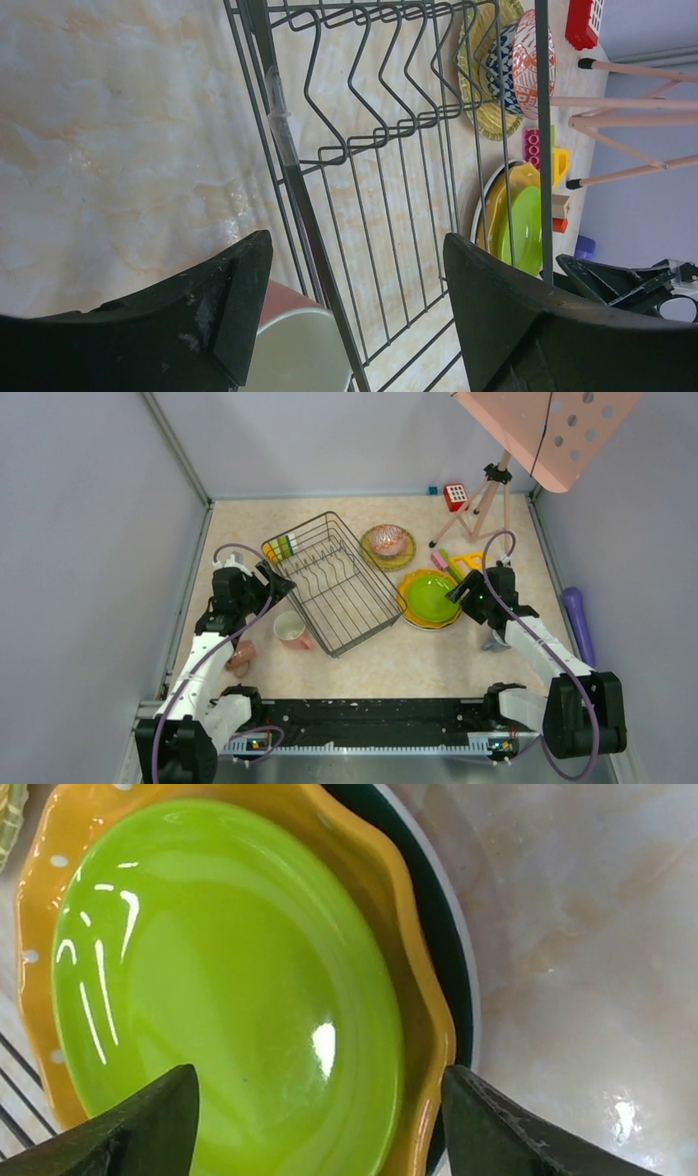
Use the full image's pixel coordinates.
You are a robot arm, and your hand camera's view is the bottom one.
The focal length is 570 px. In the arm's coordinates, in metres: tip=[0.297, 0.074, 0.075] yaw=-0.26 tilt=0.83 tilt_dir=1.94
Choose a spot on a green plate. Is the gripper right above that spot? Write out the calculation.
Green plate: pixel (211, 968)
Where the gripper would land: (354, 1058)
Gap right in the image ~ -0.061 m
Gap up in the image ~ 0.019 m
Image right, in the arm's axes = (cos(yaw), sin(yaw)) = (cos(-0.26), sin(-0.26)) = (0.966, -0.257)
Image up, in the arm's axes = (-sin(yaw), cos(yaw)) = (0.257, 0.966)
Move = gap right * image right + gap up * image up = -0.061 * (0.966, -0.257) + 0.019 * (0.257, 0.966) = (-0.054, 0.034) m
Target = tip + move = (0.297, 0.074) + (-0.054, 0.034) = (0.243, 0.108) m
Distance to move = sqrt((-0.054)**2 + 0.034**2) = 0.064 m
Lined up (within 0.02 m)? 0.064 >= 0.02, so no
